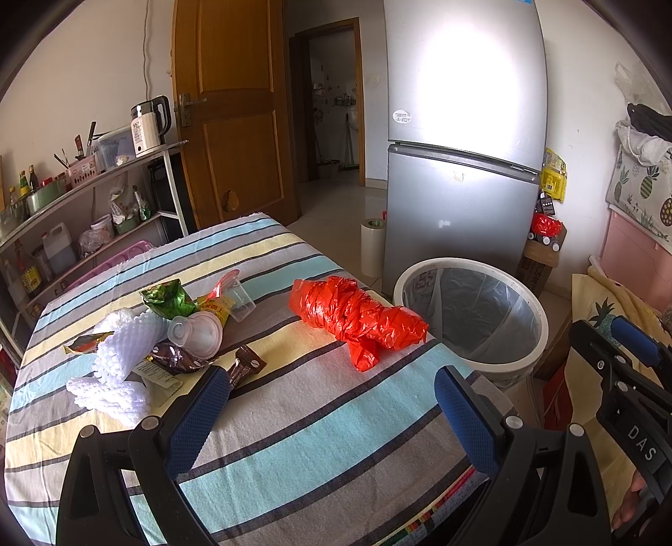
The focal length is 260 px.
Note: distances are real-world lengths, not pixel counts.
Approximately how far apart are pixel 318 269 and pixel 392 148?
2.001 feet

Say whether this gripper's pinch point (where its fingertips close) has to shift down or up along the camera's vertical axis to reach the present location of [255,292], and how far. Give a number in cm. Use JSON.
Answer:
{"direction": "up", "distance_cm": 3.7}

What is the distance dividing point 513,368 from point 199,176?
1.40 m

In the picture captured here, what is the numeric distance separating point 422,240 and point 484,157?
0.35 meters

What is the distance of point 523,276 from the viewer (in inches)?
36.81

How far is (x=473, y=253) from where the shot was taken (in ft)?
2.39

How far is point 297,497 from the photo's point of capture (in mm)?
125

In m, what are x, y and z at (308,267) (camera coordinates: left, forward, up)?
(0.032, 0.340, 0.035)

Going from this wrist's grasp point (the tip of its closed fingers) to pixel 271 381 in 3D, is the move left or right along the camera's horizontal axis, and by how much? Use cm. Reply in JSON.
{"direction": "left", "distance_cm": 5.1}

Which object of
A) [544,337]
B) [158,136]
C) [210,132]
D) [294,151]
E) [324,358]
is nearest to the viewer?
[324,358]

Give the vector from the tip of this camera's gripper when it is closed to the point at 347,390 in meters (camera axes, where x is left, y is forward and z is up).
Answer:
(-0.011, 0.061, -0.040)

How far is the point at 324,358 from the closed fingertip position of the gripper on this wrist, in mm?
92

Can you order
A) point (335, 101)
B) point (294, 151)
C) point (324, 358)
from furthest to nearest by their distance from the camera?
point (335, 101) > point (294, 151) > point (324, 358)

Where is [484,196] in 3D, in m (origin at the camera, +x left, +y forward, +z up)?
(-0.435, 0.611, 0.279)

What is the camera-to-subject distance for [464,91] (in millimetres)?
469

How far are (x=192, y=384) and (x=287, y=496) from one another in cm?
12.8

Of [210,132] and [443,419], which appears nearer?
[443,419]

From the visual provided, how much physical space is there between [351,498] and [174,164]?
1.43m

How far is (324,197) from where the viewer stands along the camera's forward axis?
232.0 centimetres

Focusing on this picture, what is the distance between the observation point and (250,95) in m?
1.09

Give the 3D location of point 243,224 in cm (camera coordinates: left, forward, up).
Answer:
(18.0, 48.6, 14.0)

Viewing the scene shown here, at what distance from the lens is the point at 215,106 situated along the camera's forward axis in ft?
3.14

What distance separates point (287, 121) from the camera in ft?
4.57

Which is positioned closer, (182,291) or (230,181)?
(182,291)

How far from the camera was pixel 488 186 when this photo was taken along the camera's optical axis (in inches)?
23.14

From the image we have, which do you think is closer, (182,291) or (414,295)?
(182,291)

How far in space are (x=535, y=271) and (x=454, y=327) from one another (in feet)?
2.59
